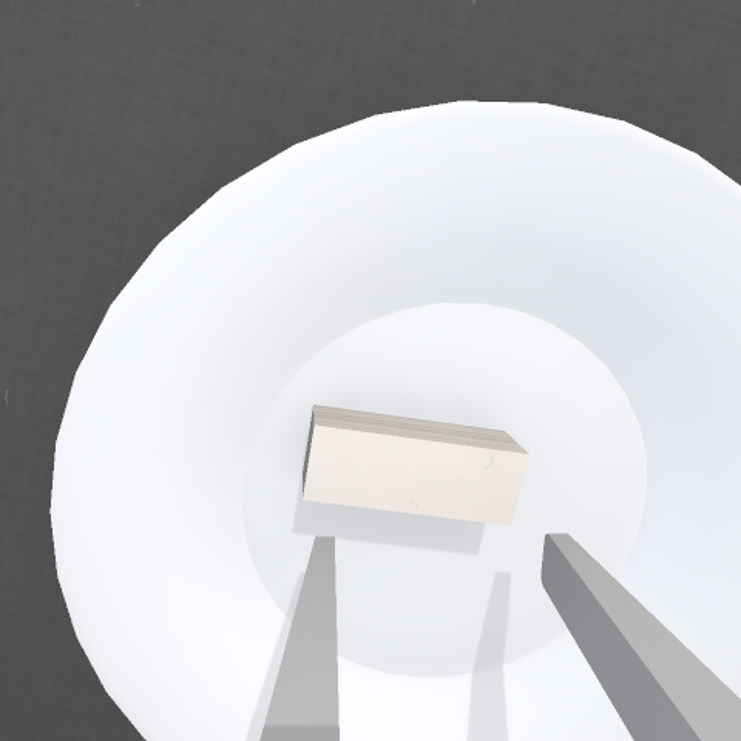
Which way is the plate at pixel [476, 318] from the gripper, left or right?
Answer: right
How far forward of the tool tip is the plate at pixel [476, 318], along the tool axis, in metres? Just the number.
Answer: 0.023
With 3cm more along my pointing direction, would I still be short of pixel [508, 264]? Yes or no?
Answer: no
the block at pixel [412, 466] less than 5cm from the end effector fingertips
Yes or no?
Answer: yes
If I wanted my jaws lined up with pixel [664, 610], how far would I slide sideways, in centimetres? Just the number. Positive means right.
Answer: 7.1
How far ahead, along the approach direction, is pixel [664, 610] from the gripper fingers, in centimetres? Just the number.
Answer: 1.7
